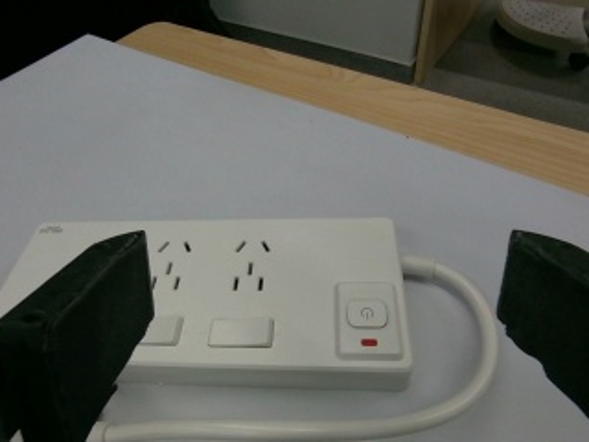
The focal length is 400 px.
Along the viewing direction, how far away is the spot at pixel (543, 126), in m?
approximately 0.329 m
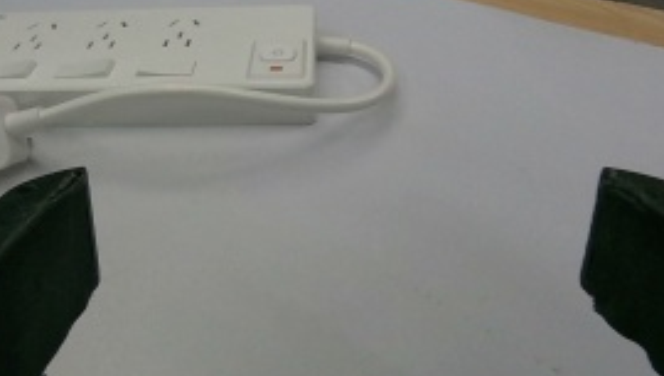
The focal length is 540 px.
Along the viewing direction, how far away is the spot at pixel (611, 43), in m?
approximately 0.328 m
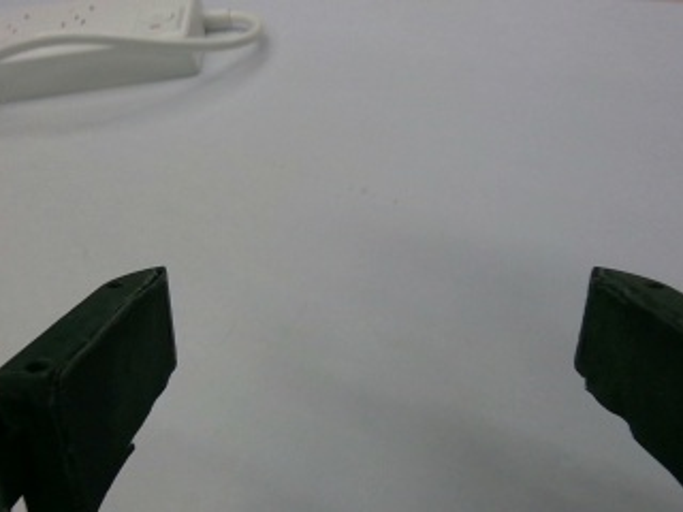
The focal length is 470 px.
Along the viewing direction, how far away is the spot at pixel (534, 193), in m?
approximately 0.189 m
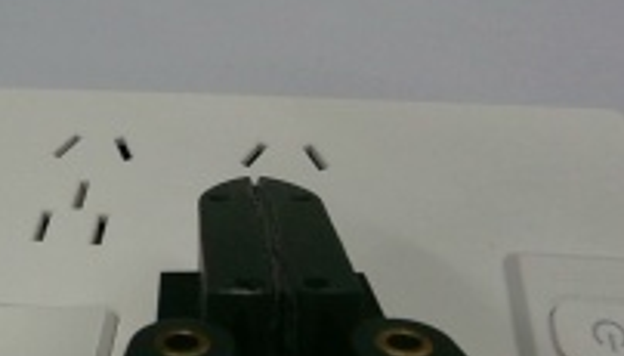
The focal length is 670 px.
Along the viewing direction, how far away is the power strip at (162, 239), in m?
approximately 0.136 m
